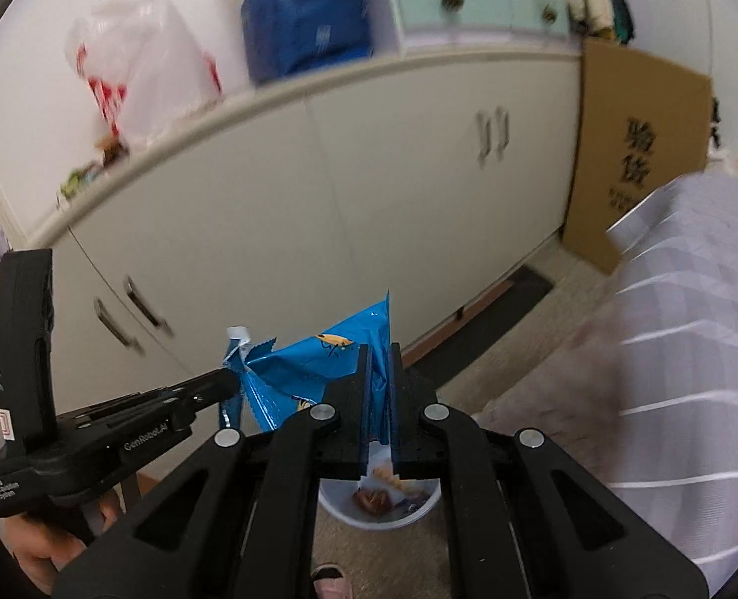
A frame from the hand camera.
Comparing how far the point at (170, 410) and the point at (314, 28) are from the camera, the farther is the point at (314, 28).
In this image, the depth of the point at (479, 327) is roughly 0.933 m.
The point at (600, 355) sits 0.152 m from the camera.
